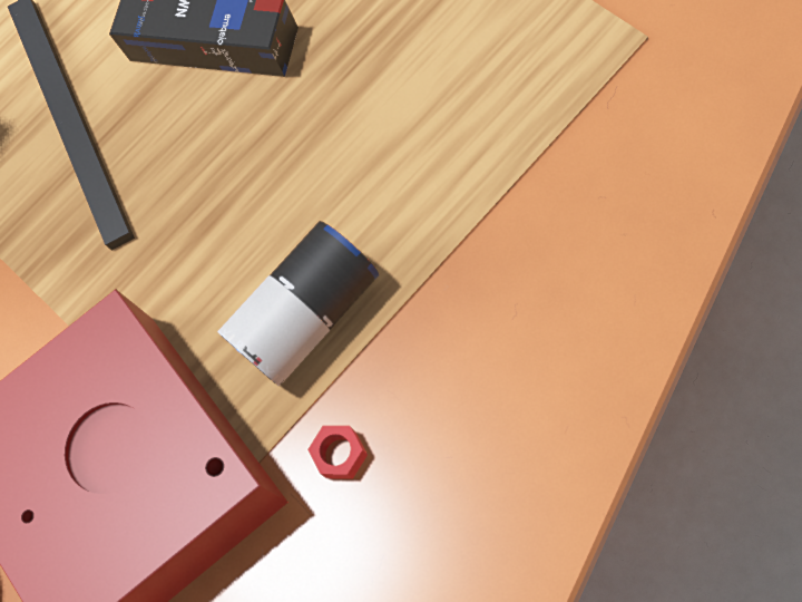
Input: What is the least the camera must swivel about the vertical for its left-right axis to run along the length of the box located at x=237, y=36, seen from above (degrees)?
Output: around 12°
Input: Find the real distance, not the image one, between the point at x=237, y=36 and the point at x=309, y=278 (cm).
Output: around 12.5 centimeters
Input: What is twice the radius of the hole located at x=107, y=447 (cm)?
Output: around 3.5 centimeters
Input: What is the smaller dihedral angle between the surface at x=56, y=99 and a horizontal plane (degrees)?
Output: around 0°
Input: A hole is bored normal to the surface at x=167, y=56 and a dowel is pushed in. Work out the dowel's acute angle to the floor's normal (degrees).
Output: around 90°
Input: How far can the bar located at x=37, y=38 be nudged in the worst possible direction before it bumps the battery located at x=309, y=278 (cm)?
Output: around 7.2 centimeters
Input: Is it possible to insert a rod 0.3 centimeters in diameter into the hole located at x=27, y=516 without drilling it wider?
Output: yes
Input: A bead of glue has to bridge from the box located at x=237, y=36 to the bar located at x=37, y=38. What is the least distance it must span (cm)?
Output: around 3.1 centimeters
